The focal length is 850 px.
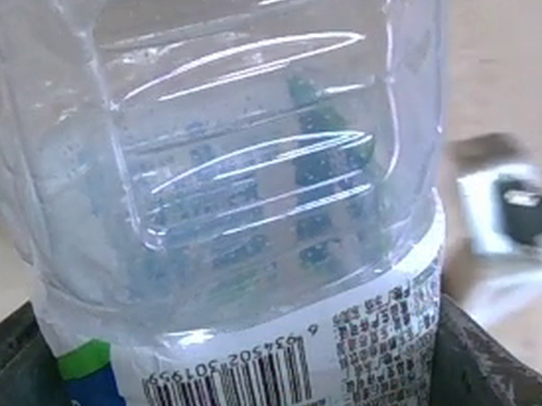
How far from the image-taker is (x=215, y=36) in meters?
0.097

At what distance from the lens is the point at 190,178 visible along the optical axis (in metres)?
0.102

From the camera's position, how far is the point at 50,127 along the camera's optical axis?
9.7 cm

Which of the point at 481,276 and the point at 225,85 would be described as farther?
the point at 481,276

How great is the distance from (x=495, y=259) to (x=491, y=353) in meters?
0.197

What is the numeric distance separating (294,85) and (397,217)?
2.3cm

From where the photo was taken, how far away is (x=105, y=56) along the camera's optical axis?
0.094 metres

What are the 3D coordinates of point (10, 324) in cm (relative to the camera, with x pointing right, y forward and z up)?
(-3.8, 12.5, -1.8)

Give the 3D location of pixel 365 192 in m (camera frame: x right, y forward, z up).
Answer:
(0.012, 0.110, 0.001)

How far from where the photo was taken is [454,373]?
0.109 meters

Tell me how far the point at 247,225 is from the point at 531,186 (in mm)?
211

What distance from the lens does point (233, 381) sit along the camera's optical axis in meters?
0.111

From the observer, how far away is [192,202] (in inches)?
4.04

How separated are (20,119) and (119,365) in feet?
0.109

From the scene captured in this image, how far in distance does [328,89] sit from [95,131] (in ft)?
0.093

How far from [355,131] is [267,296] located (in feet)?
0.078

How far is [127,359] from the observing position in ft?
0.350

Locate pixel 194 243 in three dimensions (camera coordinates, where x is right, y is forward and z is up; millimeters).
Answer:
(-9, 104, -5)

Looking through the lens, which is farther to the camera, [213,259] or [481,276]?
[481,276]

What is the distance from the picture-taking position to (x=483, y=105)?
2.063 feet
